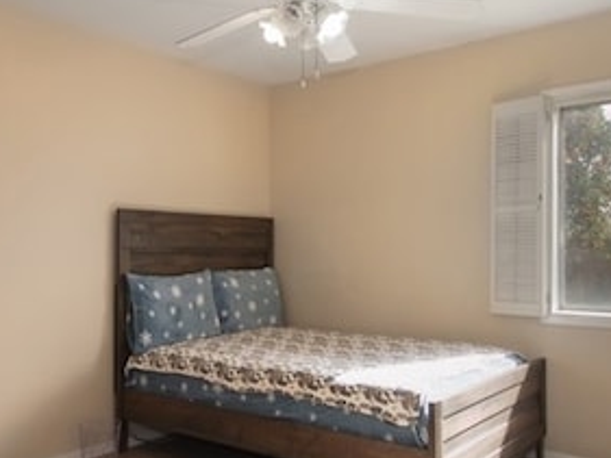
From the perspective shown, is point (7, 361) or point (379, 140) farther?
point (379, 140)

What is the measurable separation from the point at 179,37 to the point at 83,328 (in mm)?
1900

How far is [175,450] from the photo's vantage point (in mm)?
3843

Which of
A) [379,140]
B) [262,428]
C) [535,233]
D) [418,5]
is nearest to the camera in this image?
[418,5]

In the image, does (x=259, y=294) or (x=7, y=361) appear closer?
(x=7, y=361)

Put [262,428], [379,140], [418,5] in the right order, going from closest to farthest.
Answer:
[418,5] → [262,428] → [379,140]

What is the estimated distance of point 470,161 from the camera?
163 inches

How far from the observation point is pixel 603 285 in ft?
12.4

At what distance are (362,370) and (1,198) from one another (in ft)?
6.92

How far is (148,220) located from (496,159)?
2217mm

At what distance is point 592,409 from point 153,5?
10.9 ft

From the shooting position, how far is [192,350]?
3.59 metres

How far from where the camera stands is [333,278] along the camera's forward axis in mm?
4725

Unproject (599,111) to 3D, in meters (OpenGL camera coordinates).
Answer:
(1.68, 0.66, -3.85)

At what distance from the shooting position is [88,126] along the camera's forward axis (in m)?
3.75

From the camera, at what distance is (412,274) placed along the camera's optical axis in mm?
4354

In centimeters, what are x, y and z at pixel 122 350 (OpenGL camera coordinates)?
(-117, -78, -384)

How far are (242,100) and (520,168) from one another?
7.04 feet

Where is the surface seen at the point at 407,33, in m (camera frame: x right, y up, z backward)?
(0.60, 1.17, -3.98)

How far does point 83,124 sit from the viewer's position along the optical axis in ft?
12.2

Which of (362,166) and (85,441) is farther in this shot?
(362,166)

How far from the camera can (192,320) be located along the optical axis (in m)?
3.98

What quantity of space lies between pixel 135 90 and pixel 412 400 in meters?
2.66
